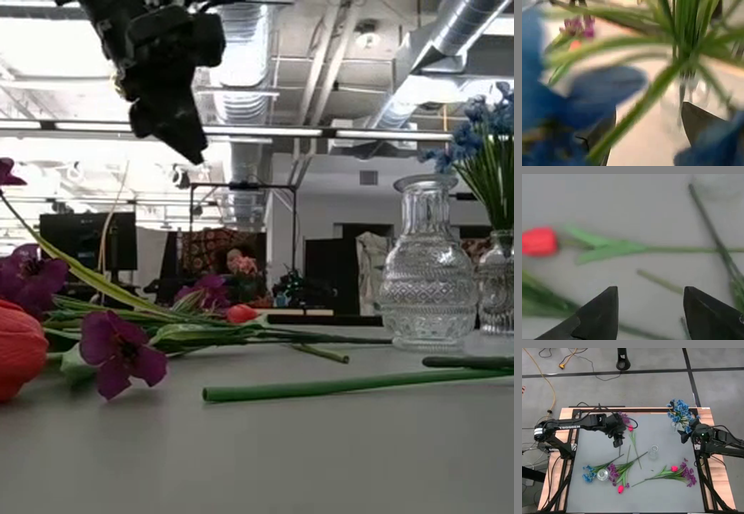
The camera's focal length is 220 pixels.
What is the Euclidean distance from the gripper fingertips to the pink-red tulip seen at (537, 241)? (Unit: cm) Just the number. 19.9
